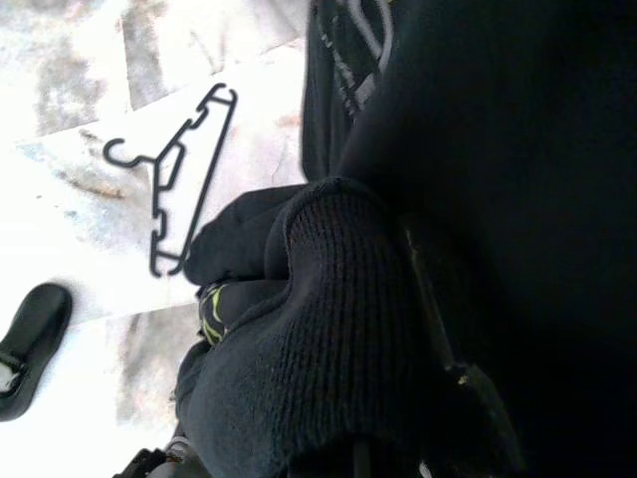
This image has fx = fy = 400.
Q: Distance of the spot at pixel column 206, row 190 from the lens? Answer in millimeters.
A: 682 millimeters
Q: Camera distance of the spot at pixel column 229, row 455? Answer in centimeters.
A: 6.7 centimeters
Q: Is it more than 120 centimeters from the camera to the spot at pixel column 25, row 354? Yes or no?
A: no
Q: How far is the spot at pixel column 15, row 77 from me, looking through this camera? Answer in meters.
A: 0.688 meters
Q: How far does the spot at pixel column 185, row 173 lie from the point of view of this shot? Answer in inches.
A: 26.9 inches
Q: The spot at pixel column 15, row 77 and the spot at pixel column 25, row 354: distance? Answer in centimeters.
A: 46.5 centimeters
